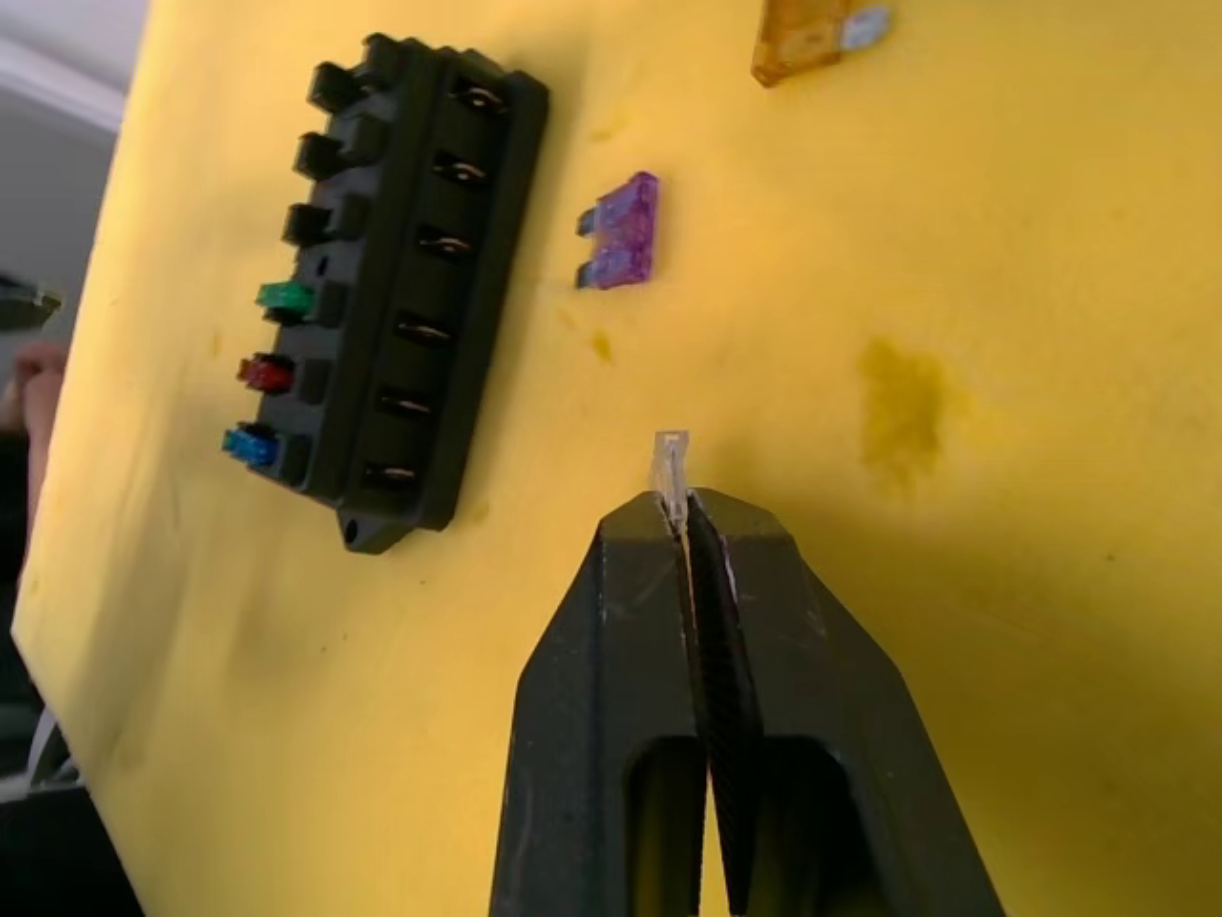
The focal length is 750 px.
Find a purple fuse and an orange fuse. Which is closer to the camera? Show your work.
Purple fuse: pixel (623, 232), depth ≈ 12.9 cm
Orange fuse: pixel (814, 41), depth ≈ 10.7 cm
Compare the depths: 10.7 < 12.9
Answer: orange fuse
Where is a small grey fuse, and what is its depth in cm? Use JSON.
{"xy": [669, 467], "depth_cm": 10.6}
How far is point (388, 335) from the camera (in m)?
0.143
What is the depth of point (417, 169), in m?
0.144
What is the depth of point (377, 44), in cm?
14.2
